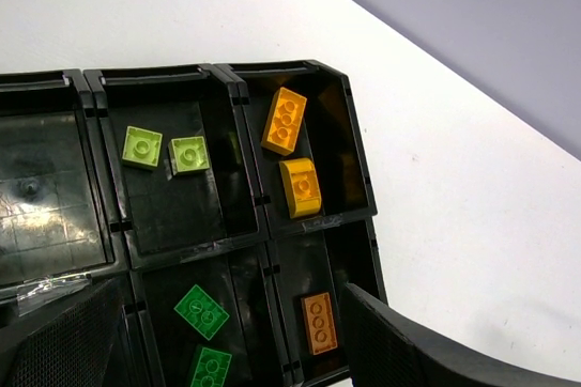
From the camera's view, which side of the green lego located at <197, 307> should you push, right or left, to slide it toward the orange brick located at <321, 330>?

left

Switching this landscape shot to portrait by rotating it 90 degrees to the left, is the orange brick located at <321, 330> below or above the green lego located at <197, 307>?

above

